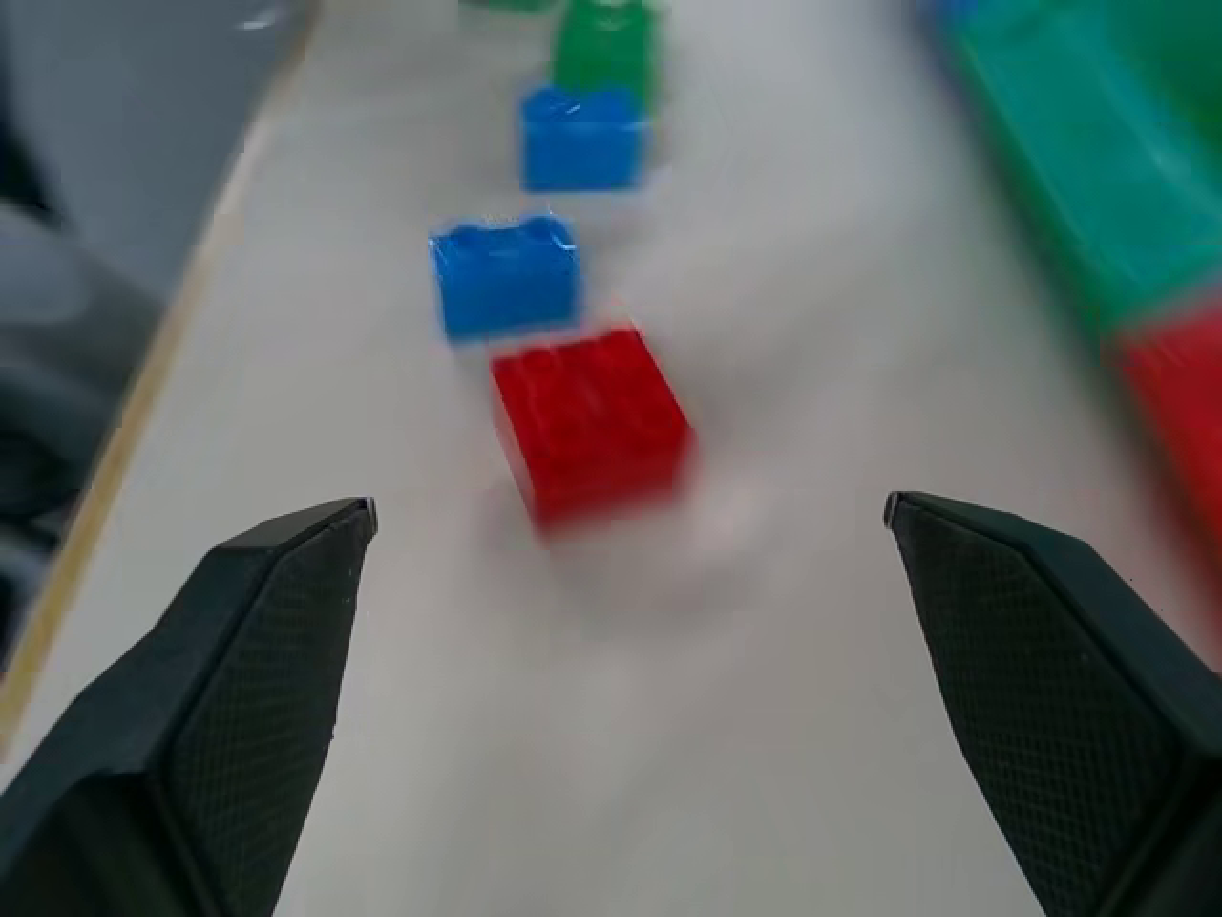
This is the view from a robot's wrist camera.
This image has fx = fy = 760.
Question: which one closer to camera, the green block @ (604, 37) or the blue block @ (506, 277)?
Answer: The blue block

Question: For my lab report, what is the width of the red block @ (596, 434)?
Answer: 3.4 centimeters

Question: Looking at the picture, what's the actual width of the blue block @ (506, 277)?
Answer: 3.1 centimeters

